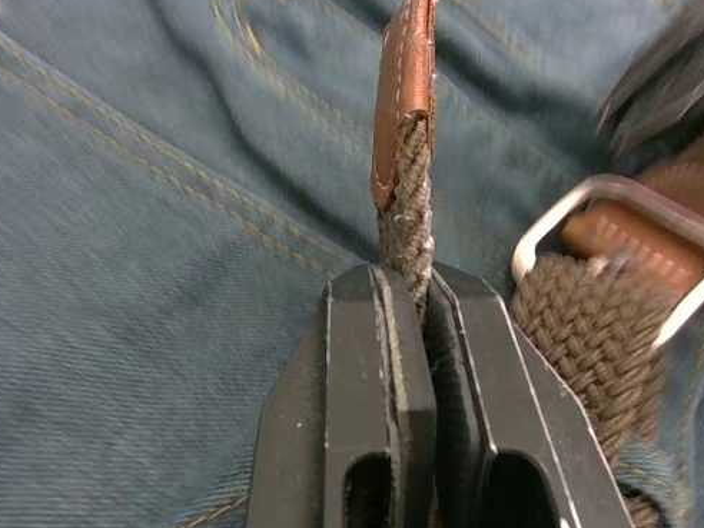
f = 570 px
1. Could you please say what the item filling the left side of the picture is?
It is a blue denim garment with yellowish stitching.
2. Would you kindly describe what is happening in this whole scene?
A dark gripper is holding a brown braided belt near its leather tip. The belt's metal buckle is on the right, and blue denim with yellowish stitching fills the background.
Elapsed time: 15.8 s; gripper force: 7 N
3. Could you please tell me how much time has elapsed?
The elapsed time is 15.8 s.
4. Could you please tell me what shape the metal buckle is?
The buckle looks like a rectangular frame with rounded corners.
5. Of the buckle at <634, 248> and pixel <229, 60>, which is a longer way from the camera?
Pixel <229, 60>
